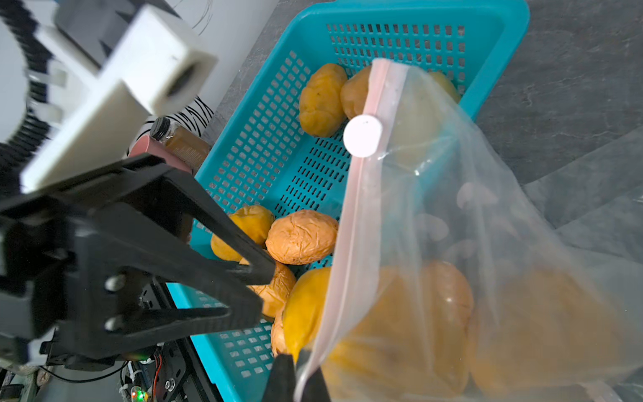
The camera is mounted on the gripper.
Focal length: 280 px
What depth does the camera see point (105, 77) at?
9 centimeters
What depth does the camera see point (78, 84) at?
10 centimeters
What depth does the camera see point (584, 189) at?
24 centimeters
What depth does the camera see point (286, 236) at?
30 centimeters
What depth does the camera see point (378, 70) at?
12 centimeters
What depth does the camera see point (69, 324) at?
11 centimeters
